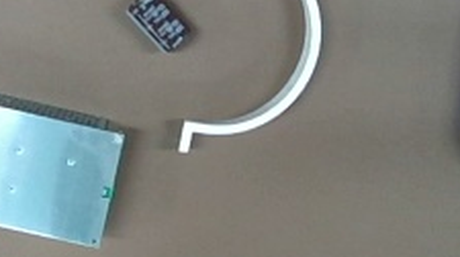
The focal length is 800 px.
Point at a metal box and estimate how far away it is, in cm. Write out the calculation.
Position in the image: (35, 166)
Edges: (19, 229), (47, 107)
Apparent span = √((47 − 19)² + (229 − 107)²) = 125 px
Real span ≈ 10.2 cm
Depth = focal length × real span ÷ apparent span = 800 × 10.2 ÷ 125 = 65.3 cm
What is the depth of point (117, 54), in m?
0.645
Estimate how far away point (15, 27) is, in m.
0.644
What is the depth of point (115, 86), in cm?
65.0
